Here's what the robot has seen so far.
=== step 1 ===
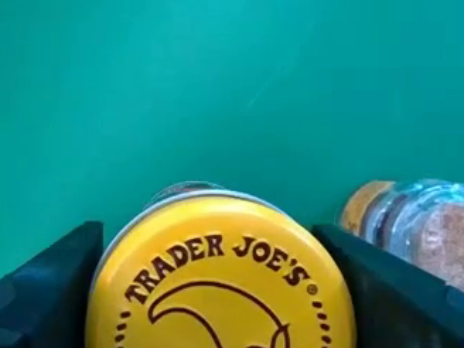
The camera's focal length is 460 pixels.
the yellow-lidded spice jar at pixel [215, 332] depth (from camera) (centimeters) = 8.2
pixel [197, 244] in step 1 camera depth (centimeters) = 8.1
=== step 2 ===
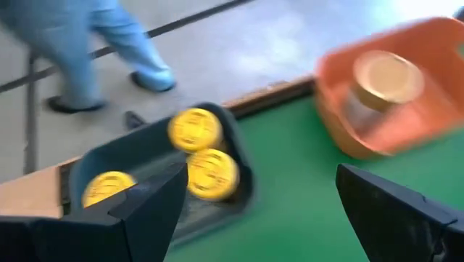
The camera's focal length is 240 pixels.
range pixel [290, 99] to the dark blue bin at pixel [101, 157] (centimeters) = 28.1
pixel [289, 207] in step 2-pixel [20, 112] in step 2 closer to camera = pixel [289, 207] in step 2
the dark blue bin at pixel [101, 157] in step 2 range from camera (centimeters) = 30.2
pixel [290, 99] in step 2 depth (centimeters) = 37.0
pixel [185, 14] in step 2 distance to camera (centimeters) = 157.4
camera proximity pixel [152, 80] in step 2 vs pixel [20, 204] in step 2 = pixel [20, 204] in step 2
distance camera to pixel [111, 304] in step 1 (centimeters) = 7.8
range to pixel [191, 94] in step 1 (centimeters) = 19.0
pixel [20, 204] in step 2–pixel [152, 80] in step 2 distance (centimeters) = 97.8
